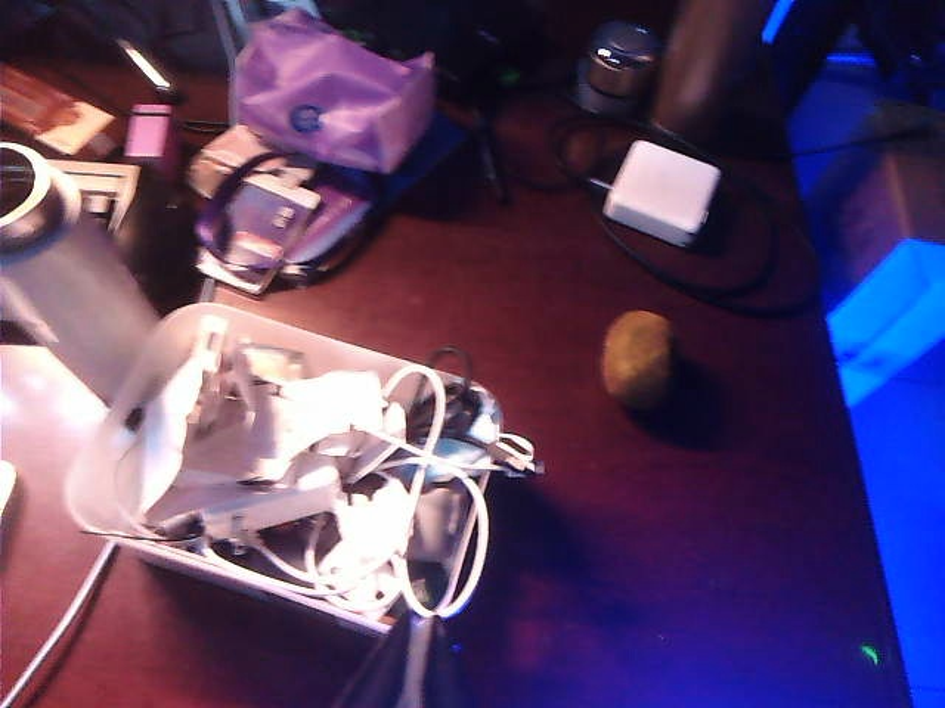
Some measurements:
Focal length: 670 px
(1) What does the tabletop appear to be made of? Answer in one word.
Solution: Wood
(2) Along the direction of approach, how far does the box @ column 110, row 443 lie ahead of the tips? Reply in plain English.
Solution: The box @ column 110, row 443 lies ahead of the gripper tips, along the gripper axis, by 26 cm.
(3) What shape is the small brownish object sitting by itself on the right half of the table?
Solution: Oval, like an egg
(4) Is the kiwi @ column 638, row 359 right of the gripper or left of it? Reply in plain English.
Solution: With the gripper as reference, the kiwi @ column 638, row 359 sits to the right.
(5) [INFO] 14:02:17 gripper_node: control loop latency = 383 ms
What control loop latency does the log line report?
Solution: The log line reports a control loop latency of 383 ms.
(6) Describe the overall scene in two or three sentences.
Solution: A cluttered dark reddish-brown table holds an open bin packed with white cables and other small items, with a brownish oval object and a white square block with a black cable to its right. A purple pouch and various small objects are piled toward the upper left. Bright light washes over the left side, while strong blue light glows along the right edge.
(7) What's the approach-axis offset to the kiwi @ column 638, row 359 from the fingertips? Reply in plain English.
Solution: In the pointing direction, the distance still to close between the jaws and the kiwi @ column 638, row 359 is 34 cm.
